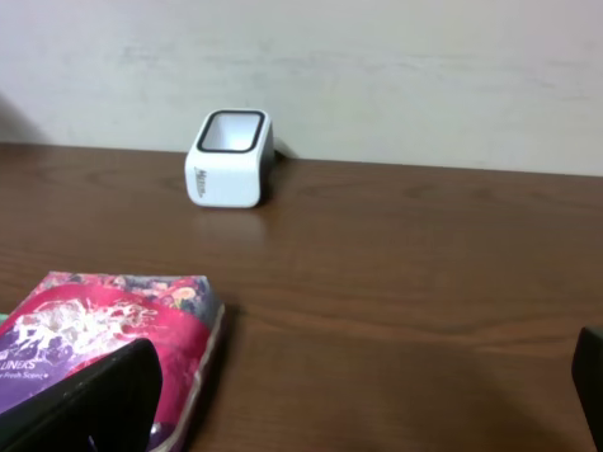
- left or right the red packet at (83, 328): Left.
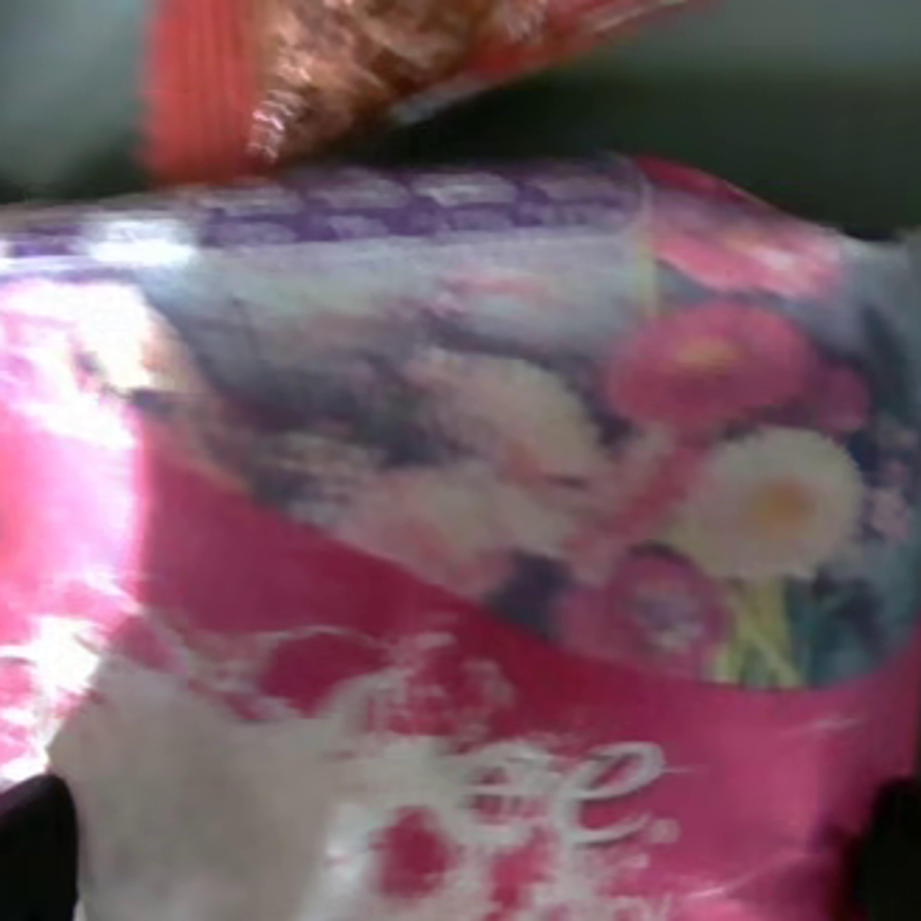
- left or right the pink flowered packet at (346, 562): Left.
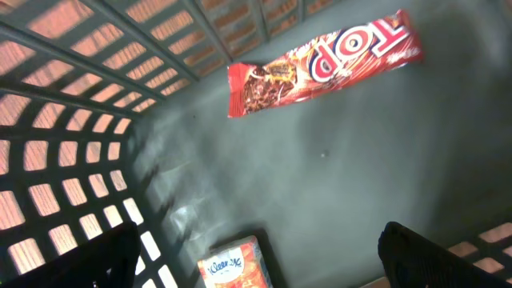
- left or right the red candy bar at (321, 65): Right.
